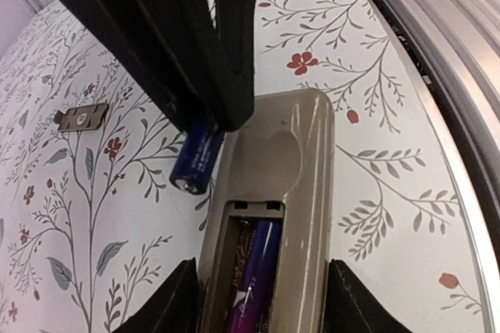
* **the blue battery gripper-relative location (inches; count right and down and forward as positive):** (-1, -2, +0)
